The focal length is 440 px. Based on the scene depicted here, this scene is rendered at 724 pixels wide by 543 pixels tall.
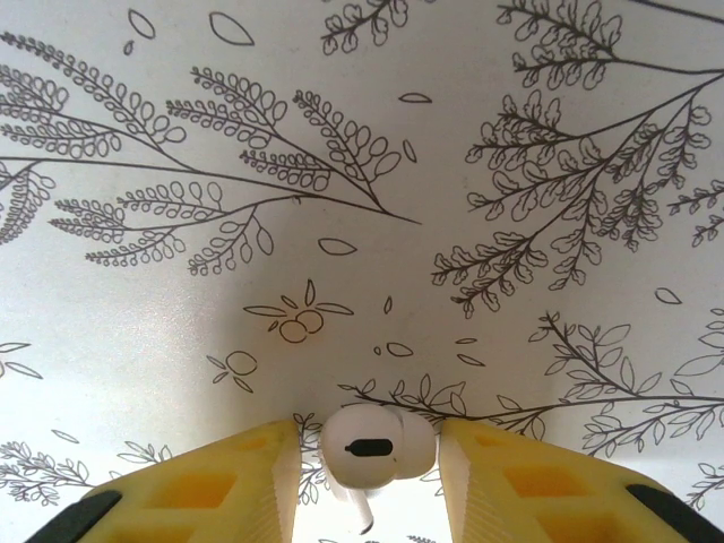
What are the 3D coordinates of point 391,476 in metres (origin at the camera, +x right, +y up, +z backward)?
(0.005, -0.040, -0.085)

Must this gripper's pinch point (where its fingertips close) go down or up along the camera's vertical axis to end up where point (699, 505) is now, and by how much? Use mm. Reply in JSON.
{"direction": "down", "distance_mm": 17}

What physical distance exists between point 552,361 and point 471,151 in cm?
4.4

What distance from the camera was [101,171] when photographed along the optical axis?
0.073 metres

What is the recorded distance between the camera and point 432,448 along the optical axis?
8.9 cm

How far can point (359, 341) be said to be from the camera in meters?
0.084

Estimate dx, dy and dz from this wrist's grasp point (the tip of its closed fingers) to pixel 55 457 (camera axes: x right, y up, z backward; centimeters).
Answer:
(-6.9, -0.5, -0.2)

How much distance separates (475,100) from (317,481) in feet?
0.273

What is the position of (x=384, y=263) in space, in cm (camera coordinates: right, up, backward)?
(0.3, 0.1, -7.8)

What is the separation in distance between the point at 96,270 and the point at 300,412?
0.154 feet

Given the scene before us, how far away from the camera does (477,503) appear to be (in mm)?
66

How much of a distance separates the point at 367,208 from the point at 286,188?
0.014 metres

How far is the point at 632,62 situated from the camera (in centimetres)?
6.6

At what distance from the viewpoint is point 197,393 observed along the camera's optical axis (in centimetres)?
8.9

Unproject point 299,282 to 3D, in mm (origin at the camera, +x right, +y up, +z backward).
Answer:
(-12, -2, -80)

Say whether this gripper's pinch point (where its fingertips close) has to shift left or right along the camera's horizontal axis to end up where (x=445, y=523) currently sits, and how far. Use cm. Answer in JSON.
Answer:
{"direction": "right", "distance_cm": 1.7}

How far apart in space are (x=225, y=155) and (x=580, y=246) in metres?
0.062

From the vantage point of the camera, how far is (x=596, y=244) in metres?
0.077

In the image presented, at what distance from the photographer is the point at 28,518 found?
0.334ft

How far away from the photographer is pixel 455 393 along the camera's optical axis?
8.8cm

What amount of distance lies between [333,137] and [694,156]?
0.193 ft

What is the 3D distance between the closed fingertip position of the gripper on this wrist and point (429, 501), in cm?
2.2

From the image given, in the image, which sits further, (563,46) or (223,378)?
(223,378)
